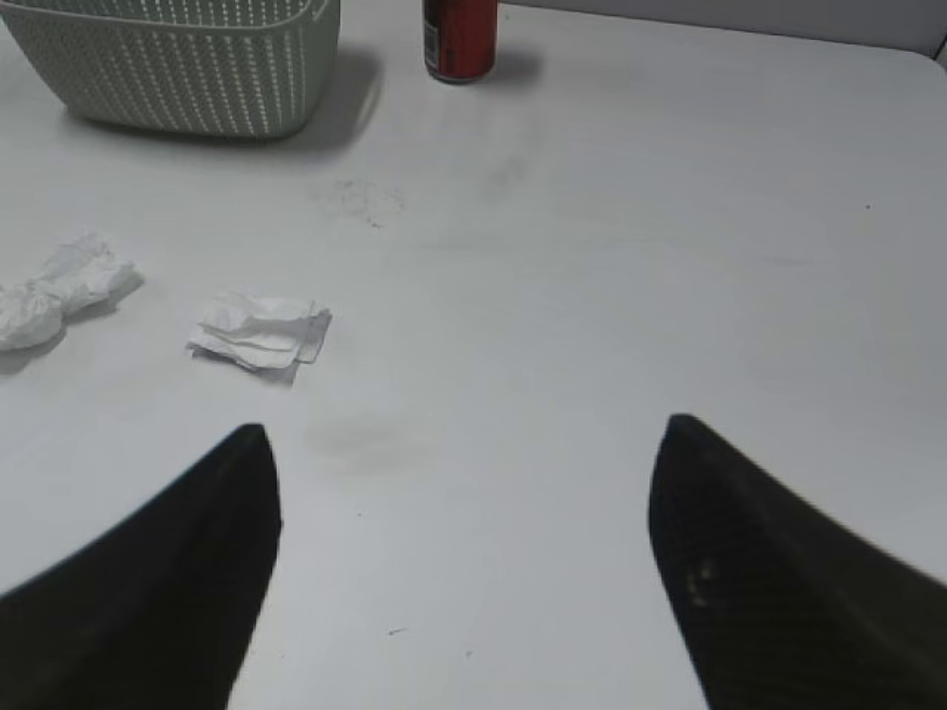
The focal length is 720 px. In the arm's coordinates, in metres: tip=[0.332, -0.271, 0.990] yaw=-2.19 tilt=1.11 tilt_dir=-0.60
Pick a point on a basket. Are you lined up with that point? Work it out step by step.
Basket: pixel (204, 67)
Where the gripper would land if lowered vertically: (478, 704)
Offset right in the picture ≈ -0.130 m
Offset up in the picture ≈ 0.278 m
Picture right, in the arm's axes = (cos(yaw), sin(yaw)) = (cos(-2.19), sin(-2.19)) = (-0.580, -0.814)
Picture up, in the arm's axes = (-sin(yaw), cos(yaw)) = (0.814, -0.580)
Move = offset right · picture right + offset up · picture up = -0.130 · (-0.580, -0.814) + 0.278 · (0.814, -0.580) = (0.302, -0.055) m
Target = tip + move = (0.332, -0.271) + (0.302, -0.055) = (0.634, -0.326) m
Length of the move = √(0.302² + (-0.055)²) = 0.307 m
Lined up (within 0.02 m)? 0.307 ≥ 0.02, so no
